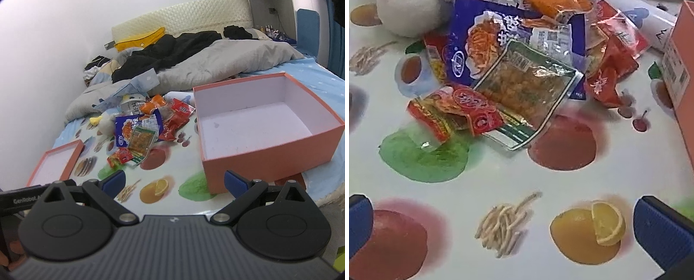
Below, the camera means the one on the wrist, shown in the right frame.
(1) Depth reading at the point at (x=692, y=97)? Tell me briefly.
Solution: About 45.8 cm.
(2) I'm trying to figure out if the grey plush penguin @ (x=408, y=2) or the point at (x=625, y=195) is closer to the camera. Which? Tell me briefly.
Solution: The point at (x=625, y=195) is closer to the camera.
(3) Looking at this photo, what's the depth of the point at (x=684, y=101)? Tell me briefly.
Solution: Estimated at 48.2 cm.
(4) Would you say the point at (x=530, y=214) or the point at (x=684, y=61) is farther from the camera? Tell me briefly.
Solution: I think the point at (x=684, y=61).
(5) So how far away from us is the point at (x=613, y=58) in this picture? Tell me briefly.
Solution: I'd estimate 53.0 cm.
